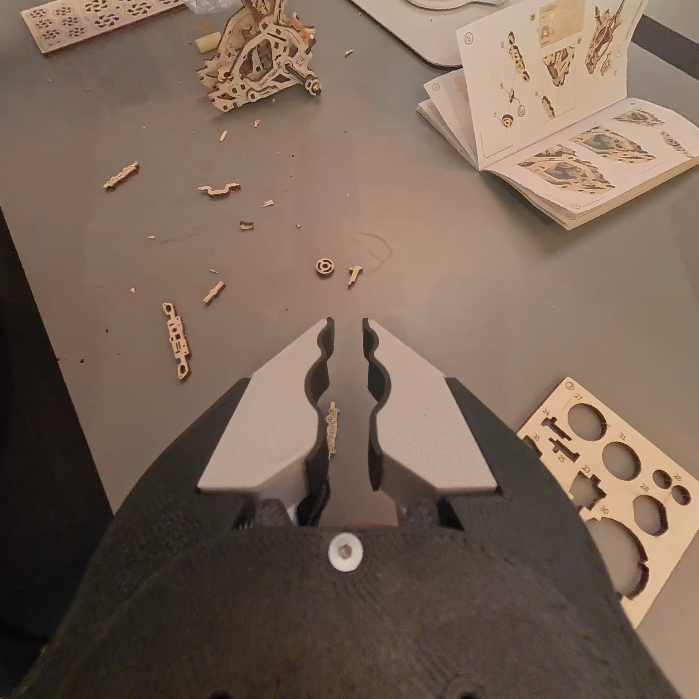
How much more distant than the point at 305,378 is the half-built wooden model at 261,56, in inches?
It's 6.5 inches farther away.
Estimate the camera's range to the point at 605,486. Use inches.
Estimated at 6.2 inches.
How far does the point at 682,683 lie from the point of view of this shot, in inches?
It's 5.2 inches away.
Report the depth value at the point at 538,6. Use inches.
It's 8.2 inches away.
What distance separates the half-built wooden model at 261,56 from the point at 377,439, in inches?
approx 13.6 inches
